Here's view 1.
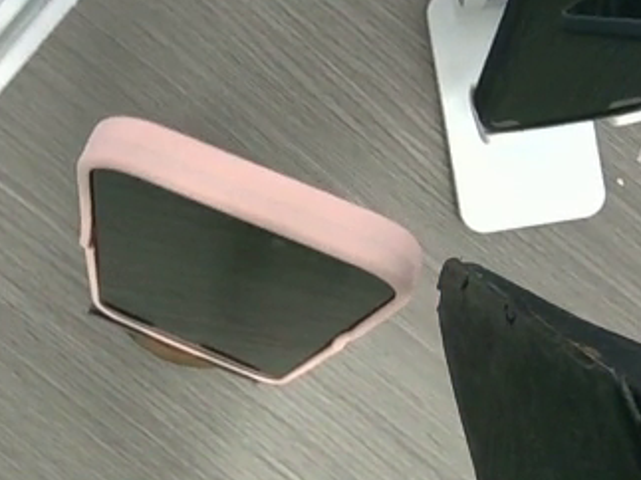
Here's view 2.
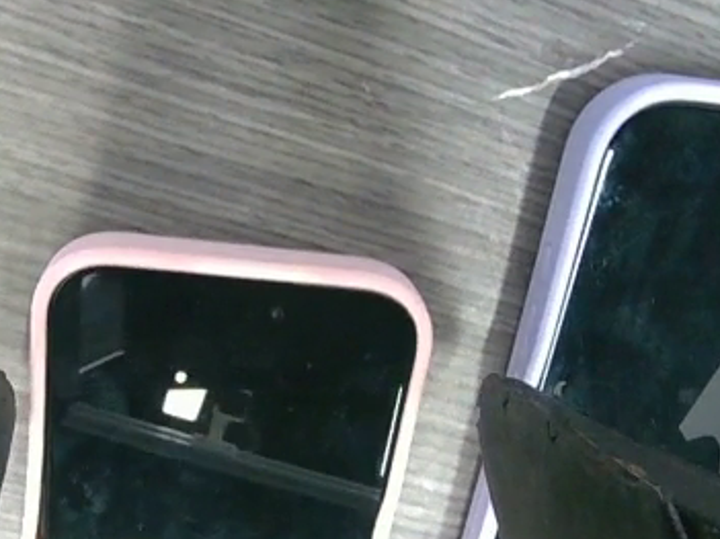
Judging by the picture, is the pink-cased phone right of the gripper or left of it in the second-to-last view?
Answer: left
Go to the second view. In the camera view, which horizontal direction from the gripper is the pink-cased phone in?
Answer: left
